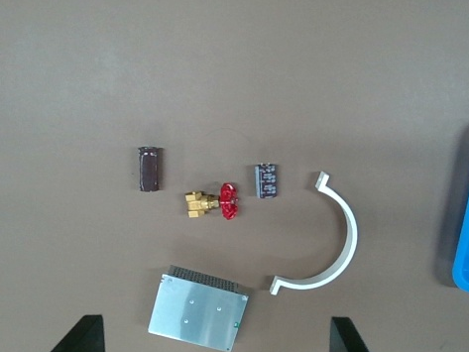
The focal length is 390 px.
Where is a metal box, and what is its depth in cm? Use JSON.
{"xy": [199, 307], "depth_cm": 56.8}
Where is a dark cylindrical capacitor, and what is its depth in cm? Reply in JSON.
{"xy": [149, 154], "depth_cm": 53.8}
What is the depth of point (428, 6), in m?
0.528
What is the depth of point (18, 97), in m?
0.540
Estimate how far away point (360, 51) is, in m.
0.537
